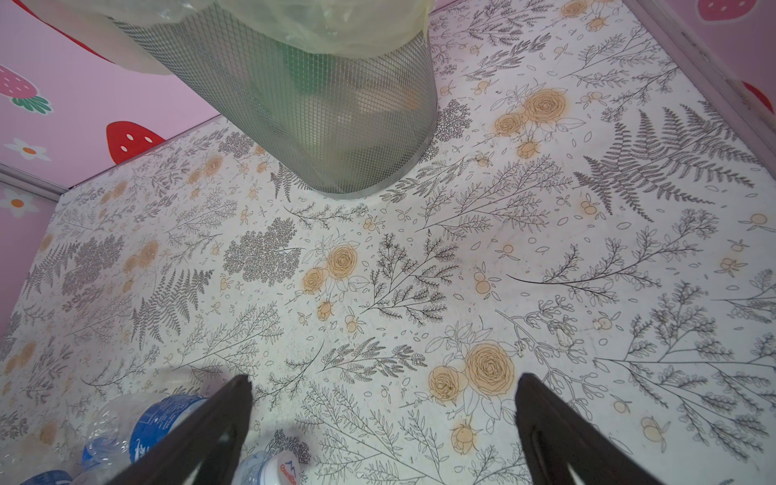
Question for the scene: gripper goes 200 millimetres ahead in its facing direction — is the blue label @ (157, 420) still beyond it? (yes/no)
no
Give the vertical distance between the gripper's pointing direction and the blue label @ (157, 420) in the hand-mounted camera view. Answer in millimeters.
down 176 millimetres
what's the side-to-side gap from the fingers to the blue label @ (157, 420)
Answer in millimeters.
left 219 millimetres
